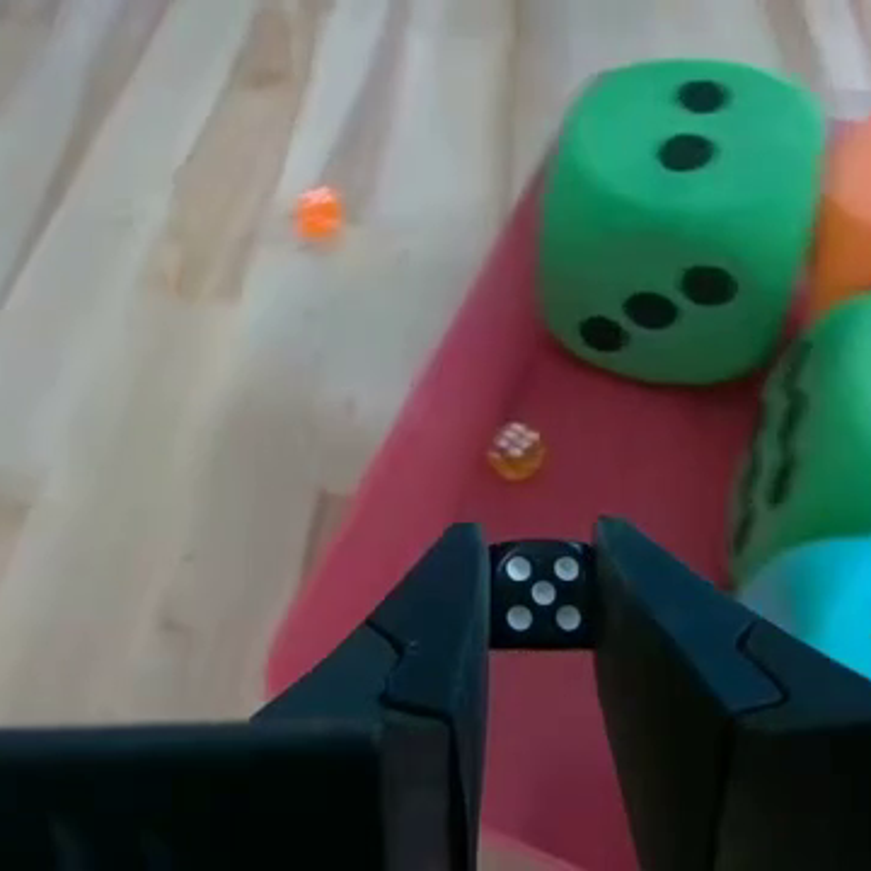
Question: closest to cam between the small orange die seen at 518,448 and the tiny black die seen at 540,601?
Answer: That would be the tiny black die.

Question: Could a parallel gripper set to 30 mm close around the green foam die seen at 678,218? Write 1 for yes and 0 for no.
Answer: 0

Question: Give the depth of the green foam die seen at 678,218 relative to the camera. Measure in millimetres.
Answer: Somewhere near 217 mm.

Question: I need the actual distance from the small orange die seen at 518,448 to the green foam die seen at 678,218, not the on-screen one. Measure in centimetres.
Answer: Roughly 8.4 cm in a straight line.

